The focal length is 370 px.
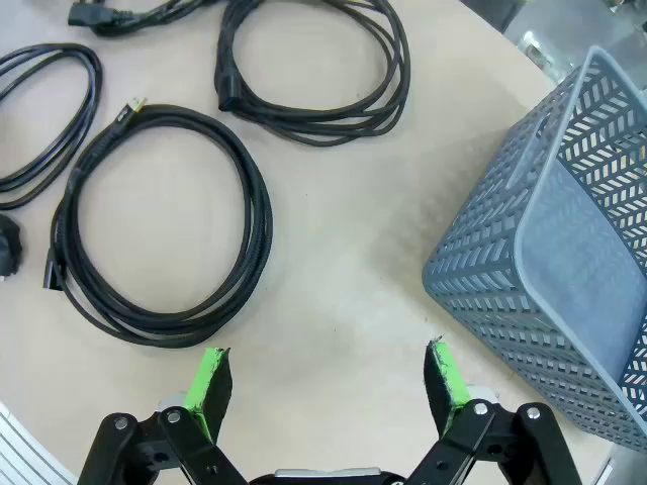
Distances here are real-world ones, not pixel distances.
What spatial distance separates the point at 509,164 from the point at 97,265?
30.3 cm

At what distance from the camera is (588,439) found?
0.280 m

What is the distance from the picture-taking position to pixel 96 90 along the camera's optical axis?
9.42 inches

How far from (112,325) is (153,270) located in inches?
1.97

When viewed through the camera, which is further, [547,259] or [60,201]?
[547,259]

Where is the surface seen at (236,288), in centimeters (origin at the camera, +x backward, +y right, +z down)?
(-24.3, -6.0, 2.6)

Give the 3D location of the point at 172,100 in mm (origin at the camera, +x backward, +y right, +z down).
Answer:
(-257, -120, -119)

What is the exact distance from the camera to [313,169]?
0.268 metres

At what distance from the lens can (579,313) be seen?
0.960 ft

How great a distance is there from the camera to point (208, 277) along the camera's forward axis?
0.244m

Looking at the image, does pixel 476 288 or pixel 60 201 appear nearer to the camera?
pixel 476 288

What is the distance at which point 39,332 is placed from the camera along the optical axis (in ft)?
0.704

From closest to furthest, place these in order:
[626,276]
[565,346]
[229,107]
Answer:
[565,346] < [229,107] < [626,276]

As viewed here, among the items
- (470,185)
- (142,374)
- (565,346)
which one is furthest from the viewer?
(470,185)

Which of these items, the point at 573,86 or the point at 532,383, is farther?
the point at 532,383

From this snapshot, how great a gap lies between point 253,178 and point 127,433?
0.192 metres

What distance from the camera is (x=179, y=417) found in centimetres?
8.9

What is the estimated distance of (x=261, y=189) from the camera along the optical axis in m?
0.246

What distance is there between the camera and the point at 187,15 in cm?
27.0

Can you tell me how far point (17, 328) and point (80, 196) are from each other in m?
0.119

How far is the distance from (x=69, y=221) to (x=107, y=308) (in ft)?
0.231

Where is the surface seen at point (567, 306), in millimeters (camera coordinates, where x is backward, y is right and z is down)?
(-290, 230, 54)

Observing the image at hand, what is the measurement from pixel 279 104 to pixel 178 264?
13.7 cm
